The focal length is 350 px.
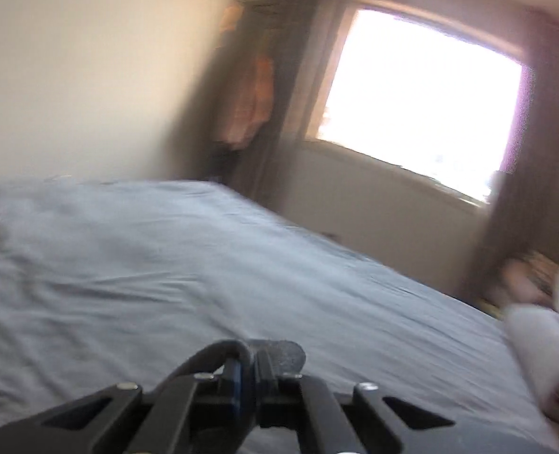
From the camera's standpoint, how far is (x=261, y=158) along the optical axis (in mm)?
2445

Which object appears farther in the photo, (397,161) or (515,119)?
(397,161)

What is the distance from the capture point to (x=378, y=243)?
2.298m

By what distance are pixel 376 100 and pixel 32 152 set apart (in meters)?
2.201

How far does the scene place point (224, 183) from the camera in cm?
252.3

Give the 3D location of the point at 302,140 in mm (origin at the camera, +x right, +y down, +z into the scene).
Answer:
(171, -628, 2505)

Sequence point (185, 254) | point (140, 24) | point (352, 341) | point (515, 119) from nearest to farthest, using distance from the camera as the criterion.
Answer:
point (352, 341) → point (185, 254) → point (140, 24) → point (515, 119)

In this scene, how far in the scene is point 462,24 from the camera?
6.682 feet

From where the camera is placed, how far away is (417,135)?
233.4 cm

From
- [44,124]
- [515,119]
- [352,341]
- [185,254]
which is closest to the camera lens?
[352,341]

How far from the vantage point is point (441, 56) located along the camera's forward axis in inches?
86.78

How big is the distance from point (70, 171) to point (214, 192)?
2.593ft

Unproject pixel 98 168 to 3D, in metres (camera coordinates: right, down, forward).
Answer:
(-0.959, -0.341, 1.709)

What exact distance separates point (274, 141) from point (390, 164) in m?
0.813

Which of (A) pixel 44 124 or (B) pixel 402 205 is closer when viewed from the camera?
(A) pixel 44 124

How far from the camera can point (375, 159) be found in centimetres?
233.8

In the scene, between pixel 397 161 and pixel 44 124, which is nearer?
pixel 44 124

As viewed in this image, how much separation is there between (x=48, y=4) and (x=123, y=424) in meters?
1.763

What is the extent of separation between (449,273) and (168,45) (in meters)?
2.237

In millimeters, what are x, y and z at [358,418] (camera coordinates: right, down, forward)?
(22, 49, 81)

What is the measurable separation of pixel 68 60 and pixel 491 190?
243.1 cm

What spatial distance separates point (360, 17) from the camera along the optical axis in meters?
2.395

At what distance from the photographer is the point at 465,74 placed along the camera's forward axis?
7.059ft
